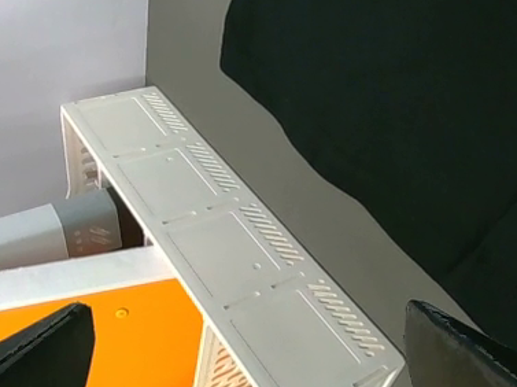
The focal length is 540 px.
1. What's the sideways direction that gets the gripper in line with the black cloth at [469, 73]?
Right
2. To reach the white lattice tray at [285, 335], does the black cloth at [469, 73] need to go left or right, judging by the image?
Left
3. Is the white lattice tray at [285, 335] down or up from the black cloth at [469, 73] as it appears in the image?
Down
